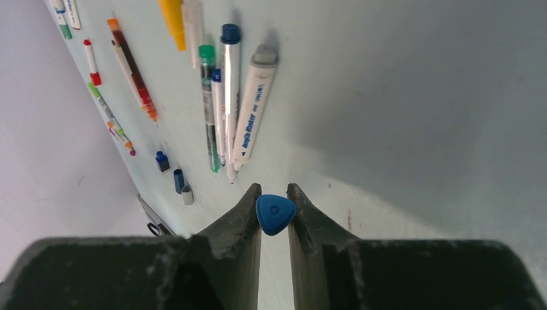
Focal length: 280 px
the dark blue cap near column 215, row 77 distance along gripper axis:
69mm
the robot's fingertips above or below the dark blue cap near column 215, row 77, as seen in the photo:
below
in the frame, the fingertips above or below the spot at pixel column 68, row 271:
above
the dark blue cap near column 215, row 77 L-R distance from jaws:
left: 37mm
